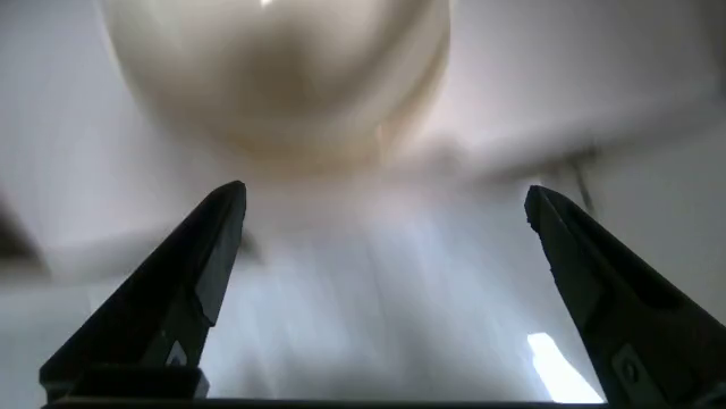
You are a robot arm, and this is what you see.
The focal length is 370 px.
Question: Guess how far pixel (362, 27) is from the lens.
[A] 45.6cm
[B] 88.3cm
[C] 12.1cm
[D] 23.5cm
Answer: D

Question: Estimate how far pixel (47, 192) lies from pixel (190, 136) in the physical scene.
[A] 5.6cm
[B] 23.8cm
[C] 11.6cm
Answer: C

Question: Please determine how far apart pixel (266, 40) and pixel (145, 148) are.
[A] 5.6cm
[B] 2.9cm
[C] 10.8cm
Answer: C

